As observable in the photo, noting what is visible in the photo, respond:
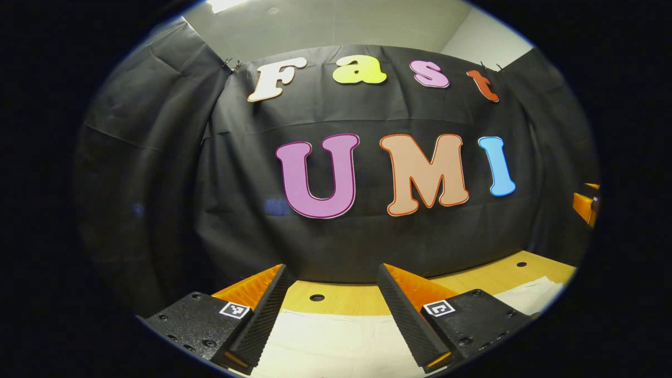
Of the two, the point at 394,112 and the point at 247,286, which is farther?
the point at 394,112

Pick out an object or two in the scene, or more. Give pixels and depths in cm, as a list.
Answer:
- wooden table (356, 299): 49.4 cm

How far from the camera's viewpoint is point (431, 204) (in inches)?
21.31

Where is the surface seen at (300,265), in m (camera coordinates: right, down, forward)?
(-0.140, 0.340, 0.629)

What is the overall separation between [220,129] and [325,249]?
74.1 cm

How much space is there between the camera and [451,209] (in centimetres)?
52.8

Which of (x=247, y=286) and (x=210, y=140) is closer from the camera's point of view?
(x=247, y=286)

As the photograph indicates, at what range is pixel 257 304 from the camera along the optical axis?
7.3 centimetres

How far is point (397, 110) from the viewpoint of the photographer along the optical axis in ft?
1.87

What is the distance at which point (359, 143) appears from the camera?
57.8 centimetres

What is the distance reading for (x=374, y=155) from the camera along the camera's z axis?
0.57 meters

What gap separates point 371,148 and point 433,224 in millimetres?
367

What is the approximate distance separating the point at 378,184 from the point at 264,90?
2.230ft

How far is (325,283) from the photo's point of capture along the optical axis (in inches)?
25.14

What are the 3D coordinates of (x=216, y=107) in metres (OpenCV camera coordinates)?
(-0.604, -0.466, 0.662)

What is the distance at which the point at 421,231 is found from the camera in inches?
21.59

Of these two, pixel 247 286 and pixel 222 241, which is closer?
pixel 247 286

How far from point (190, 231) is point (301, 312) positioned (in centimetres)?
60.5
